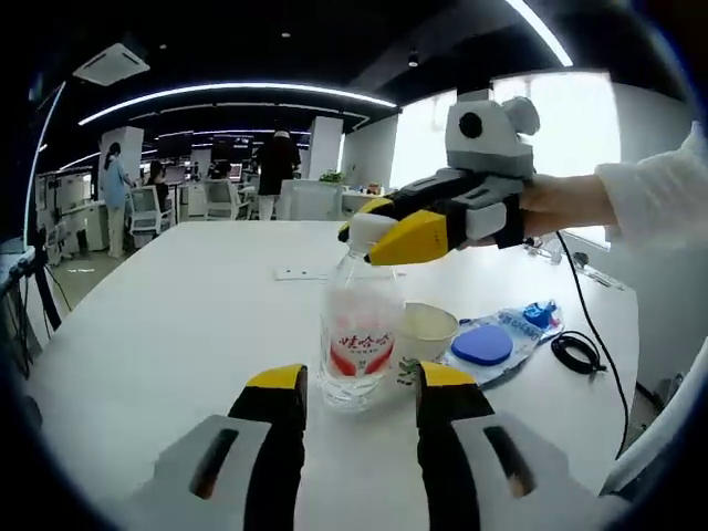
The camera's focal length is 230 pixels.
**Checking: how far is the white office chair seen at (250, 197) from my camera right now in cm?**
279.1 centimetres

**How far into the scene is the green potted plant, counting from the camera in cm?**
365.5 centimetres

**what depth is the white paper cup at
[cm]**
21.5 centimetres

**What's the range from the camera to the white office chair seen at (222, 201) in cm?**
232.4 centimetres

